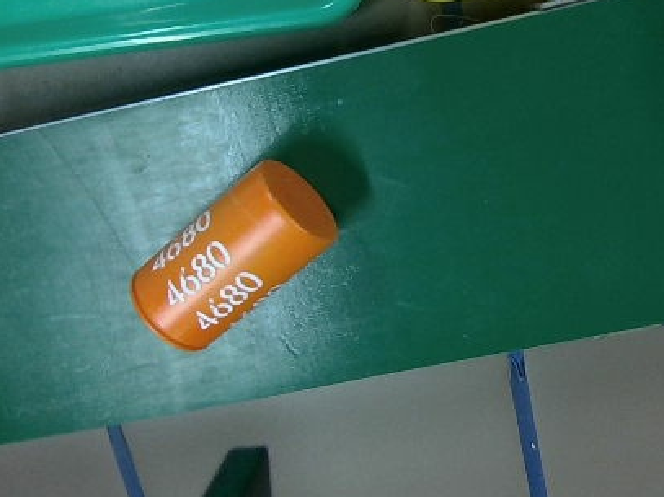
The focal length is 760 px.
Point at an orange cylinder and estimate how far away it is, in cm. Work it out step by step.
Location: (271, 224)
Edges: (153, 328), (312, 188)
Size in the image = √((312 - 153)² + (328 - 188)²) = 212 px
Actual size ≈ 9.1 cm
Distance from the camera = focal length · actual size / size in the image = 760 · 9.1 / 212 = 32.6 cm
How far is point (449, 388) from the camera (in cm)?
43.8
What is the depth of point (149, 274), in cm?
33.1
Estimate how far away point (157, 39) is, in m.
0.367
